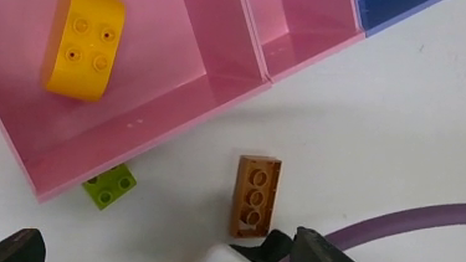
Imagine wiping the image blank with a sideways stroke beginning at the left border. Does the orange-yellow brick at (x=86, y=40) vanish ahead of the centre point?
yes
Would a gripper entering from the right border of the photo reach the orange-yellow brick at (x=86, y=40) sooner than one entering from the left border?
no
